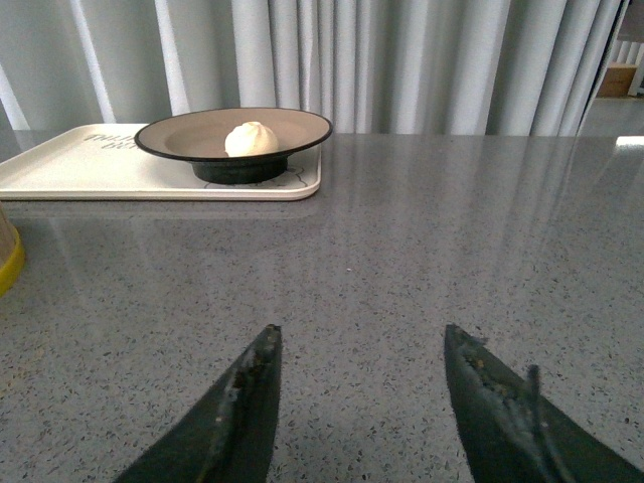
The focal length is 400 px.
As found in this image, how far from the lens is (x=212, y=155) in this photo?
505mm

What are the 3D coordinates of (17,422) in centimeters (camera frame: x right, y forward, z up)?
(-14.7, 19.2, -8.5)

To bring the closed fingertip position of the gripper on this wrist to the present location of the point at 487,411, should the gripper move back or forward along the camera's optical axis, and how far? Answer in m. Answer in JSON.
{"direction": "back", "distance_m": 0.024}

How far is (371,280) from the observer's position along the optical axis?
0.971 feet

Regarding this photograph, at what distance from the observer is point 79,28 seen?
1.931ft

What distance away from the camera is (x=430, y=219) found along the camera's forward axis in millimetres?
384

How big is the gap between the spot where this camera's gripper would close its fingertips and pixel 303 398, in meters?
0.118

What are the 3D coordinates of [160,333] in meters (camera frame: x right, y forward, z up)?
(-0.099, 0.245, -0.054)

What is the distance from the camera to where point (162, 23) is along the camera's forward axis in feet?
1.879

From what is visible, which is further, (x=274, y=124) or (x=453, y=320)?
(x=274, y=124)

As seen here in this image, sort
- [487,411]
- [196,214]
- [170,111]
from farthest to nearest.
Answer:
[170,111] > [196,214] > [487,411]

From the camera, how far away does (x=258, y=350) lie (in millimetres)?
85

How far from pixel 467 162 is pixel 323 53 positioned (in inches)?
10.49

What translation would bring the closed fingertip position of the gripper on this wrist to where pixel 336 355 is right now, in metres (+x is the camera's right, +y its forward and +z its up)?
(0.000, 0.129, -0.040)

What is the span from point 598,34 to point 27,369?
757mm

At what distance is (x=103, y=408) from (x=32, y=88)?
66.6cm

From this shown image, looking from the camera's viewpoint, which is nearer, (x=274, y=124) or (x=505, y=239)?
(x=505, y=239)

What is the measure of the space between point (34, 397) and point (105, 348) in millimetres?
40

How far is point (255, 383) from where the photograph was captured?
2.94 inches

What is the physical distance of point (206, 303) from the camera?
0.271 meters

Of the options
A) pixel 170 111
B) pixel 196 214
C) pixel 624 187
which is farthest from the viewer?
pixel 170 111

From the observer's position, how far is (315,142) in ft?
1.389

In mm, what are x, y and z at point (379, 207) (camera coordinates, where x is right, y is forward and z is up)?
(59, 408, 39)

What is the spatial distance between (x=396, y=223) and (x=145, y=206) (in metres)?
0.253

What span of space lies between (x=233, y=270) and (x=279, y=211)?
107mm

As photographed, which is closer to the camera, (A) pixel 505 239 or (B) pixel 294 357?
(B) pixel 294 357

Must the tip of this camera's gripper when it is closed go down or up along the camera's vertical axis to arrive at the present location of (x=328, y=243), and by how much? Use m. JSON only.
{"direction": "up", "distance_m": 0.025}
